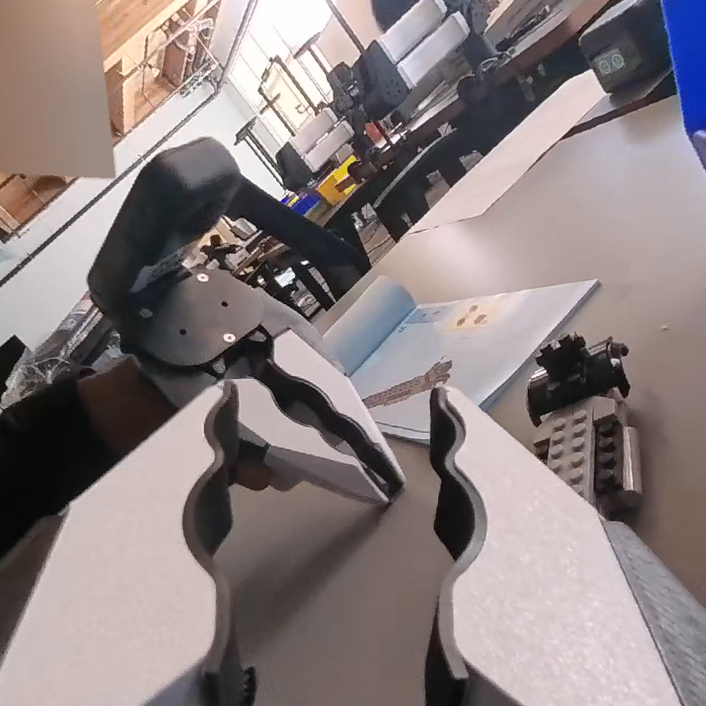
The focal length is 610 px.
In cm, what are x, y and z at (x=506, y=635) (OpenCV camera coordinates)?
(1.9, 3.5, 7.1)

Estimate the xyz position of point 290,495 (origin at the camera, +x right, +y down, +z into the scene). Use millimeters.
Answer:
(-42, 98, 394)

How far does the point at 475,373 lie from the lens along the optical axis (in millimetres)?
349

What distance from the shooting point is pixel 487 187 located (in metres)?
0.698

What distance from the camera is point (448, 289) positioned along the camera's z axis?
1.666 feet

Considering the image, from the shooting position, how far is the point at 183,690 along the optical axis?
6.3 cm

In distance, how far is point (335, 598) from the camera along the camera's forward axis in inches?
10.41

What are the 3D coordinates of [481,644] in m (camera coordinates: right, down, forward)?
(0.016, 0.036, 0.070)

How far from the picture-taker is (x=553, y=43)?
4.106ft

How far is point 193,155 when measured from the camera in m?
0.263

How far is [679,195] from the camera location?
363 mm

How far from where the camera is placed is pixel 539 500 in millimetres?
96
